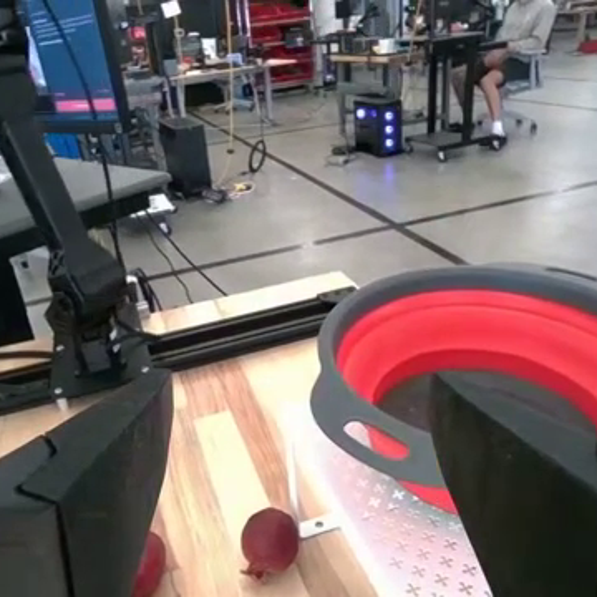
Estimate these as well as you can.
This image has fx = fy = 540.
- whats the distance gripper tips -> the red fruit at x=271, y=529
Measure in cm. Leave out the unit.
= 35.5
